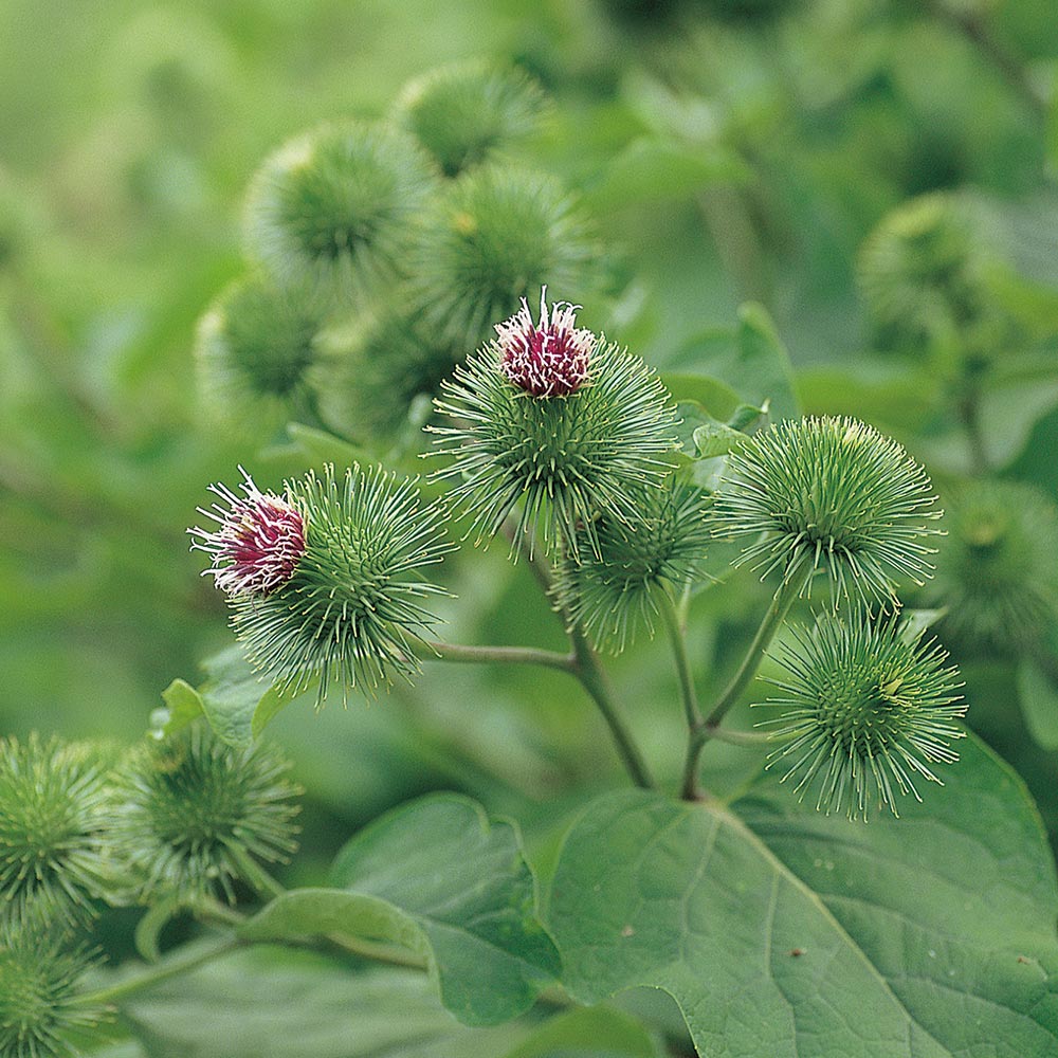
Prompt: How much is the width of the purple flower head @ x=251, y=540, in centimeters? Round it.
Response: Somewhere near 2cm.

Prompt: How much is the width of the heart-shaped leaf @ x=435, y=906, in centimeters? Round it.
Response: Somewhere near 4cm.

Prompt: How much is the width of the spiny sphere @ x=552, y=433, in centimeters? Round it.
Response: Somewhere near 3cm.

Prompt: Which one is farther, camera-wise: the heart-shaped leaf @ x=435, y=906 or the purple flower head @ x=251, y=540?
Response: The heart-shaped leaf is farther.

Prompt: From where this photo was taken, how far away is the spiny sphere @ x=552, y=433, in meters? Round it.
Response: Close to 0.28m.

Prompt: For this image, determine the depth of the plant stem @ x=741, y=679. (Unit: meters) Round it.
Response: The plant stem @ x=741, y=679 sits about 0.30m away.

